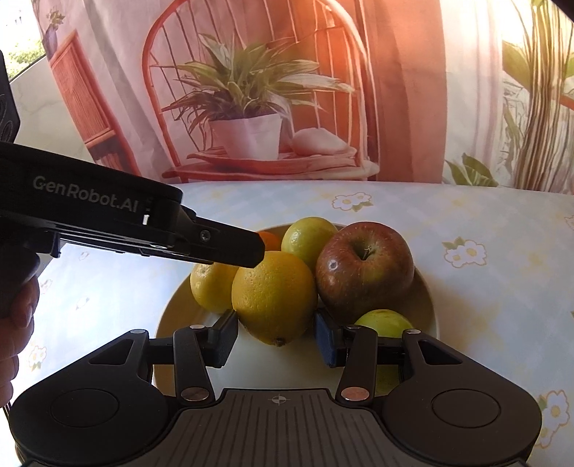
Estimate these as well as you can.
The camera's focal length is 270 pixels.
**Question:** What depth would a depth sensor at the camera report for the potted plant at (x=248, y=116)? Give it in millimetres.
**Answer:** 418 mm

**Question:** Taking the citrus at (x=273, y=295) as the closer one, how much farther is the yellow fruit at (x=210, y=287)? Give it in millimetres.
**Answer:** 36 mm

**Question:** What's the as-the-crow-flies distance from the small green fruit at (x=382, y=322) to the citrus at (x=273, y=295)? Give it in millimetres.
**Answer:** 62 mm

**Question:** How far does the camera sit from the small green fruit at (x=382, y=322)? Give it in millimetres.
**Answer:** 127 mm

**Question:** What depth would a depth sensor at the camera report for the red apple at (x=364, y=269)? Give it in millimetres.
**Answer:** 147 mm

**Question:** Work out which of the point at (x=276, y=41) and the point at (x=169, y=433) is closer to the camera.
**Answer:** The point at (x=169, y=433)

